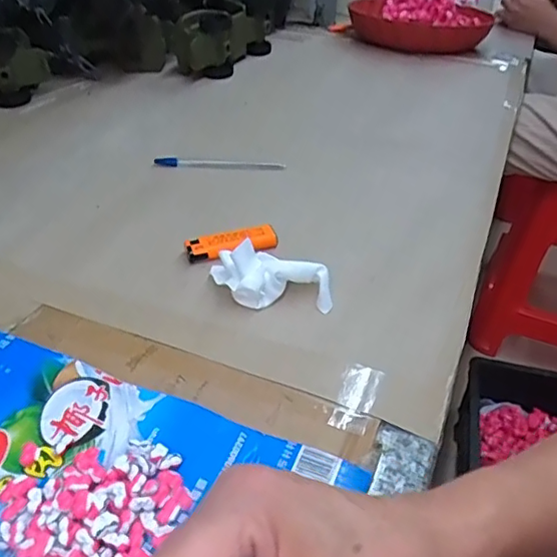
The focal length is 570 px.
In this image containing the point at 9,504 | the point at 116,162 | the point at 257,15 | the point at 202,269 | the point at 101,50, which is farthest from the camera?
the point at 257,15

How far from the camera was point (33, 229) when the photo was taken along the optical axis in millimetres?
515

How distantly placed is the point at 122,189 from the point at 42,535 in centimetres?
36.3

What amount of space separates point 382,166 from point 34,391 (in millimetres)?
414

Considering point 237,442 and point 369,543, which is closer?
point 369,543

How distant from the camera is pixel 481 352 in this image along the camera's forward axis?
54.29 inches

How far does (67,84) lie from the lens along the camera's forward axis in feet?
2.491

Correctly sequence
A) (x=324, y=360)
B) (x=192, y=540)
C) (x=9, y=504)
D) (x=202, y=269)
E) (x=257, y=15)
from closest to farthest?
1. (x=192, y=540)
2. (x=9, y=504)
3. (x=324, y=360)
4. (x=202, y=269)
5. (x=257, y=15)

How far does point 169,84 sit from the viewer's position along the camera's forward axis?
776mm

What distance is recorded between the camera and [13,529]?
300mm

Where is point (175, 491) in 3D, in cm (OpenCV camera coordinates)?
(-5.8, 12.0, 31.9)

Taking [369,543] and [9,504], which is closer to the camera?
[369,543]

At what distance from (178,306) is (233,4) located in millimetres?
548

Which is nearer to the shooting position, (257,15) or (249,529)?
(249,529)

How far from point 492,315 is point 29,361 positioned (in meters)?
1.175

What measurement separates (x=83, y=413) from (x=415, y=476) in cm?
21.1

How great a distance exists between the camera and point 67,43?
0.752 metres

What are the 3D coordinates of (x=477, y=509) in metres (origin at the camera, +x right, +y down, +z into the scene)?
(0.078, 0.090, 0.222)

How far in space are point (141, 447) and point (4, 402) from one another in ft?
0.337

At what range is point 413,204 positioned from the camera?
0.585m

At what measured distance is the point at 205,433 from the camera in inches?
13.97

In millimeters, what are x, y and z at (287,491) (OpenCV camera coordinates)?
(3, 72, 193)

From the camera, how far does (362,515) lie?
197mm
